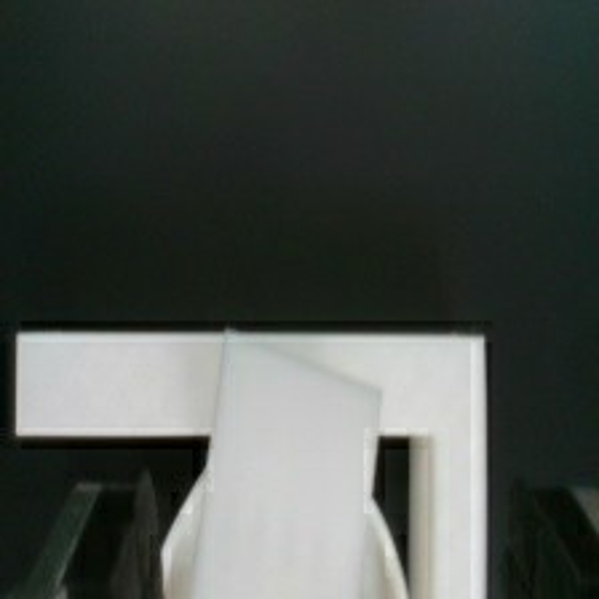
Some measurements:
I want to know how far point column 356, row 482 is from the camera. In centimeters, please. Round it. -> around 9 centimeters
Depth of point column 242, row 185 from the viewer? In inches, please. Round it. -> around 7 inches
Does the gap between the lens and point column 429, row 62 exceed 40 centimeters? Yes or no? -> no
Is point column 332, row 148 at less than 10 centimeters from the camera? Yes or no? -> no
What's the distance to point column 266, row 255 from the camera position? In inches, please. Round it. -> around 7 inches
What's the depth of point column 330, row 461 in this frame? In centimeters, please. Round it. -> around 9 centimeters
